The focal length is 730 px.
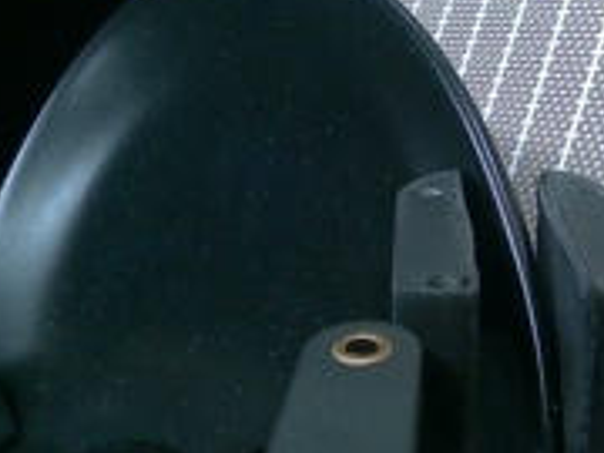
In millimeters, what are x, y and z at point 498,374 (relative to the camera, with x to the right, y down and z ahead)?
(25, 19, 89)

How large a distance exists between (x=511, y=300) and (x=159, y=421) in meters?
0.124

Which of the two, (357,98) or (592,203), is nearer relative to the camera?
(592,203)

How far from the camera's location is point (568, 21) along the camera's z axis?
0.157m

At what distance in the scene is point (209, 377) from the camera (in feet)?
0.588

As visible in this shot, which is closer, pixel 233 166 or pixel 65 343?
pixel 233 166

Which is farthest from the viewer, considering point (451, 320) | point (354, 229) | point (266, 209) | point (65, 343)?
point (65, 343)

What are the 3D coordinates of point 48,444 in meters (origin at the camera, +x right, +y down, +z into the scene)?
(-0.067, 0.059, 0.218)

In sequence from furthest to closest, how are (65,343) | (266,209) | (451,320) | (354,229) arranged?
(65,343)
(266,209)
(354,229)
(451,320)

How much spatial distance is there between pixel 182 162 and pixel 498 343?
0.419 feet

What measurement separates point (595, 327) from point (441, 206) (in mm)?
27

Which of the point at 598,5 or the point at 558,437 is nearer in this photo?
the point at 558,437

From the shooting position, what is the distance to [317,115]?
0.539 ft

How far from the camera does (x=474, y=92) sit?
0.569 feet

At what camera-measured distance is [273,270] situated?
0.557 ft

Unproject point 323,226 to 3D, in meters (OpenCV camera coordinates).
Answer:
(0.005, 0.000, 0.158)

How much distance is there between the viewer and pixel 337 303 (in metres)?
0.146

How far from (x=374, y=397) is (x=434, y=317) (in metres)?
0.014

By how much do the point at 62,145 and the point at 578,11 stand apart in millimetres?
153

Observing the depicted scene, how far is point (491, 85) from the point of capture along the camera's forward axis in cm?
17.0

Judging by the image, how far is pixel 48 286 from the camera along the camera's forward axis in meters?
0.232

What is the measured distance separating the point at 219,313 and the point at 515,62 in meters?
0.092

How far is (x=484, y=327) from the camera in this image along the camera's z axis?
93 millimetres
